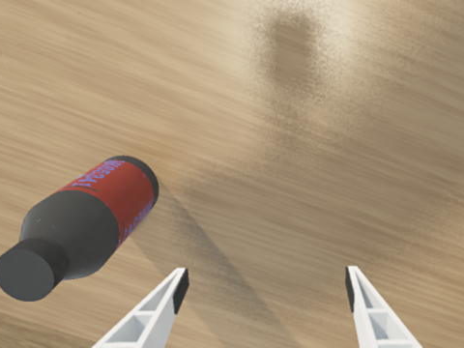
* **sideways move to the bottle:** 11.2 cm to the left
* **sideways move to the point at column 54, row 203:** 12.8 cm to the left
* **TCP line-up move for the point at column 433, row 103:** 11.7 cm to the right, 3.1 cm up
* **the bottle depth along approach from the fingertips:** 9.1 cm
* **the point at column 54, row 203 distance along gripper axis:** 10.1 cm
